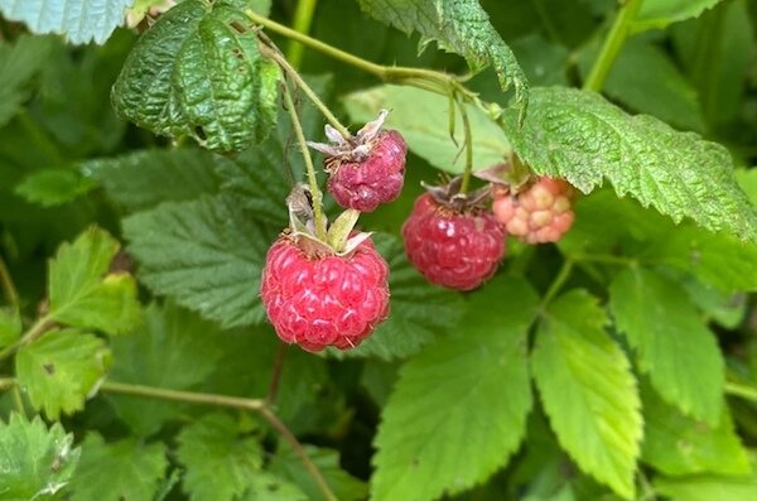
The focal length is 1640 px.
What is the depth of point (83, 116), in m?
0.35
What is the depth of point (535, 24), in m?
0.37
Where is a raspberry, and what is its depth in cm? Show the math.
Pixel: (324, 294)
Opposite edges: (260, 289), (387, 299)
Size in the image = sqrt((387 - 260)^2 + (299 - 289)^2) = 127 px
True size: about 1.8 cm
Distance = focal length * true size / size in the image = 1640 * 1.8 / 127 = 23.2 cm
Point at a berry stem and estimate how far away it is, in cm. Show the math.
Pixel: (371, 67)
Opposite edges: (245, 14), (487, 110)
Size in the image = sqrt((487 - 245)^2 + (110 - 14)^2) = 260 px
True size: about 3.9 cm
Distance = focal length * true size / size in the image = 1640 * 3.9 / 260 = 24.6 cm
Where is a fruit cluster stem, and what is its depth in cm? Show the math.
Pixel: (308, 165)
Opposite edges: (285, 82), (324, 240)
Size in the image = sqrt((324 - 285)^2 + (240 - 82)^2) = 163 px
True size: about 2.2 cm
Distance = focal length * true size / size in the image = 1640 * 2.2 / 163 = 22.1 cm
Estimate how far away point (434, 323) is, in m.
0.29
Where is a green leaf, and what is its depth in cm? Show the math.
Pixel: (589, 391)
Opposite edges: (559, 298), (622, 495)
Size in the image = sqrt((622 - 559)^2 + (495 - 298)^2) = 207 px
True size: about 3.7 cm
Distance = focal length * true size / size in the image = 1640 * 3.7 / 207 = 29.3 cm
